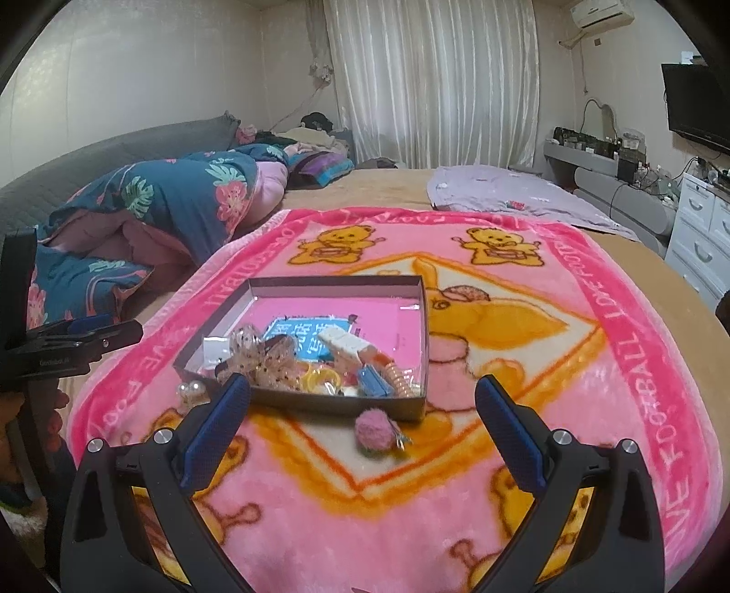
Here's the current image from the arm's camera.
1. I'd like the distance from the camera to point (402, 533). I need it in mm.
157 millimeters
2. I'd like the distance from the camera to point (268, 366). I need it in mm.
275 millimeters
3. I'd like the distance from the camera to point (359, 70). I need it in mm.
2008 millimeters
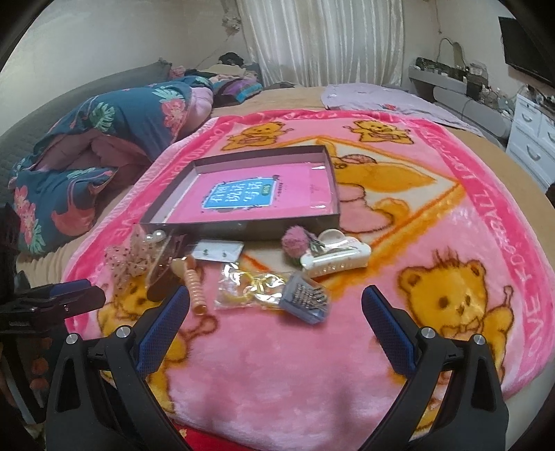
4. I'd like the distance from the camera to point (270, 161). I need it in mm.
430 millimeters
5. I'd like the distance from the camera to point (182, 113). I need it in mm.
599 millimeters
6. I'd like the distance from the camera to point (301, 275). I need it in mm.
192 millimeters
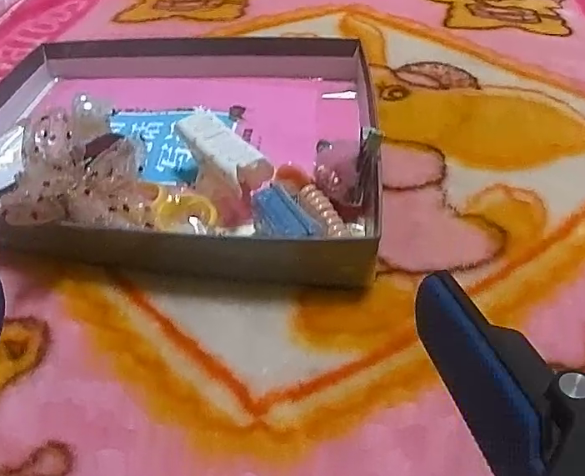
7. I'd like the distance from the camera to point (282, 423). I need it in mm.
222 millimeters
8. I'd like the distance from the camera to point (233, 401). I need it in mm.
229 millimeters
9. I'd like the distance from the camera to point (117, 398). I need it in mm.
224 millimeters
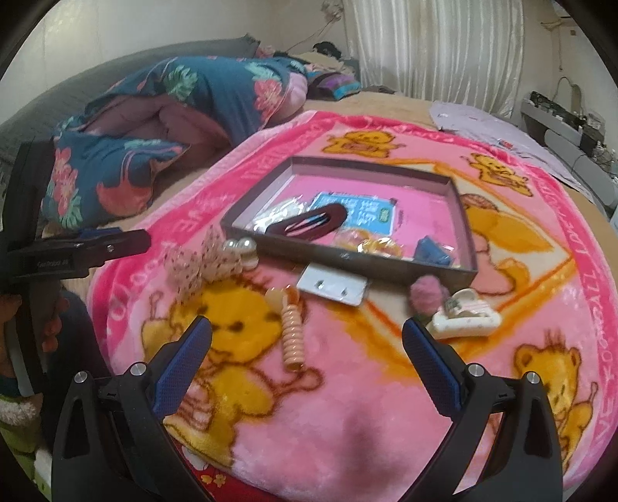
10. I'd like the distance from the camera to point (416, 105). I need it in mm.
1011 millimeters
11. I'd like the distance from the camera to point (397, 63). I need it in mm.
1777 millimeters
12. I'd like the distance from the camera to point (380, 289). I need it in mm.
235 millimeters
